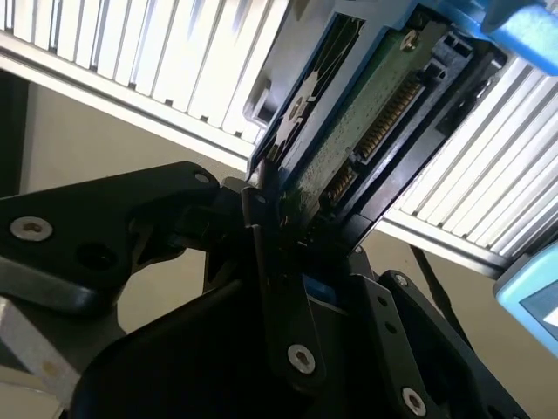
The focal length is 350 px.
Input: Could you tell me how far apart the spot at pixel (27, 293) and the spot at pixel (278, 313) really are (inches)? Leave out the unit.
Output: 1.9
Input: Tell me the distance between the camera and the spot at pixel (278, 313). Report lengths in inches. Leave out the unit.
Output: 3.0
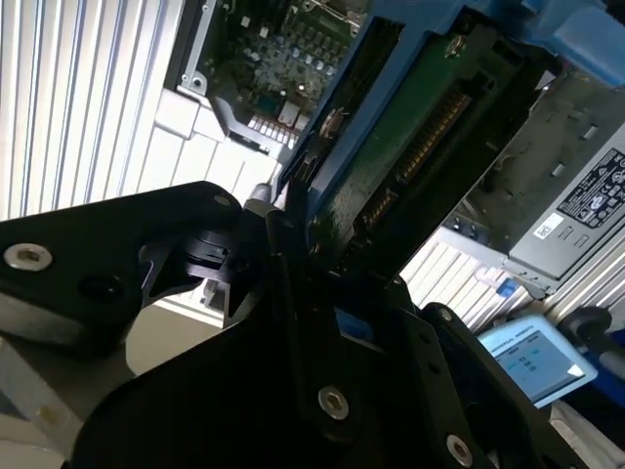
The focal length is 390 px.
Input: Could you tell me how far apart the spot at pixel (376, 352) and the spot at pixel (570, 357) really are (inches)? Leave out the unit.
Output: 27.2
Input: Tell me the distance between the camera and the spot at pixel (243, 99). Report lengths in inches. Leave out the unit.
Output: 16.0
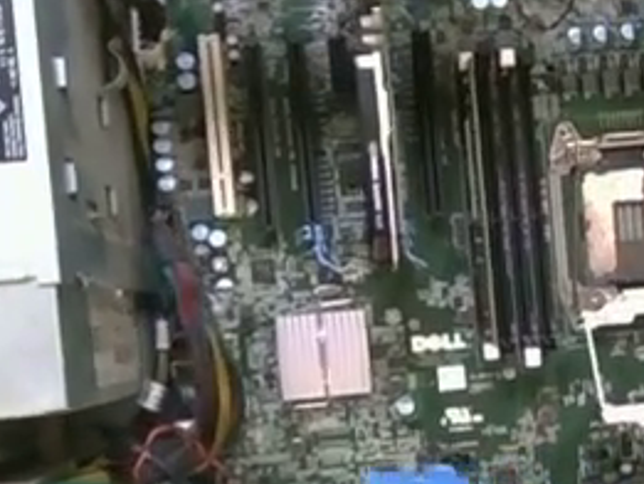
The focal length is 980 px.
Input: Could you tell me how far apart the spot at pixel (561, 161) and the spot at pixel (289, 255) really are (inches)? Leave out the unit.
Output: 5.6
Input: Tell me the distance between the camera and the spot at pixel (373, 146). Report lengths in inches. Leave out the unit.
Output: 16.7
